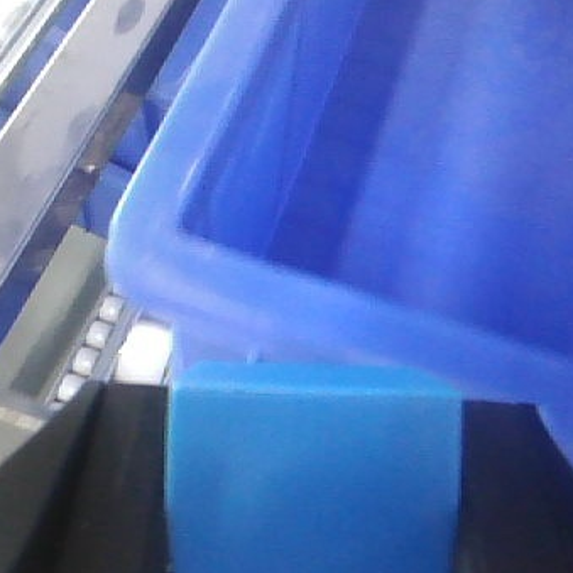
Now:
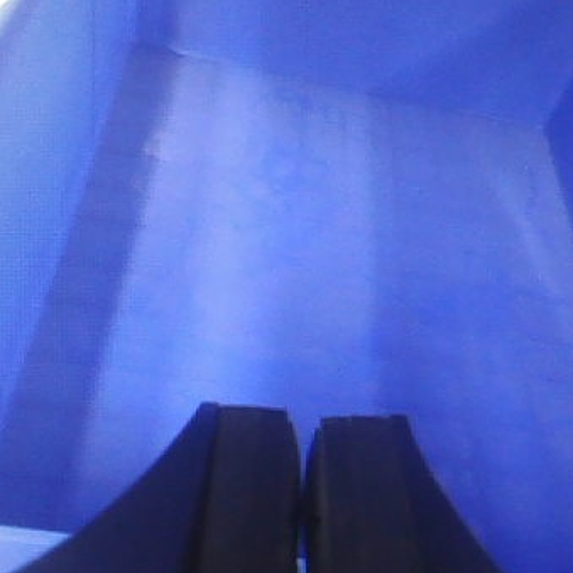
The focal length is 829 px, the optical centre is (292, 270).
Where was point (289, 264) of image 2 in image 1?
[538, 130]
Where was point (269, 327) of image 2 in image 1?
[511, 186]
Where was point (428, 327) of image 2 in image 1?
out of view
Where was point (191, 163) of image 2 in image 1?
[455, 19]
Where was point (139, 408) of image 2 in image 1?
[387, 238]
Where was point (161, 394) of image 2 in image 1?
[407, 230]
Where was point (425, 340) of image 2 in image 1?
out of view
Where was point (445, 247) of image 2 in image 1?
out of view
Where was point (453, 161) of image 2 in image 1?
out of view
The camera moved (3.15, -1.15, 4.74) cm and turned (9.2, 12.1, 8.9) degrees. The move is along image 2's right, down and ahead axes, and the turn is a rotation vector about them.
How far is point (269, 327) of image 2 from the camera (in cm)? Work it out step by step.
Match in image 1: (511, 186)
Lens distortion: small
With the camera's turn undone = (511, 186) rotated by (-9.2, -12.1, -8.9) degrees = (326, 302)
Disparity in x = 326 - 269 = 57 px
Pixels from centre = 326 - 292 = 34 px
Depth = (focal length · move right - pixels from centre · move ahead) / disparity = (829 · 3.15 - 34 · 4.74) / 57 = (2611.35 - 161.16) / 57 = 2450.19 / 57 = 43.0 cm
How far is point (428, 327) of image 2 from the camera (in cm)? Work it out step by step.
Match in image 1: out of view, so can't triangulate
Depth ≈ 46.2 cm
